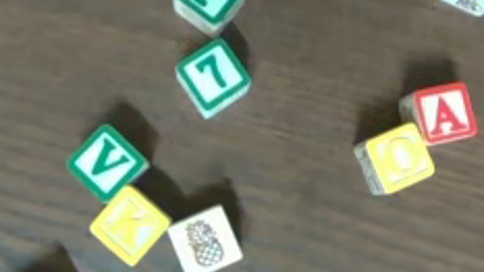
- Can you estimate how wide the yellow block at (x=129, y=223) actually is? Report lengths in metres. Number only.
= 0.031
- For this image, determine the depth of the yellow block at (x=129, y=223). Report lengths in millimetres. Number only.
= 343
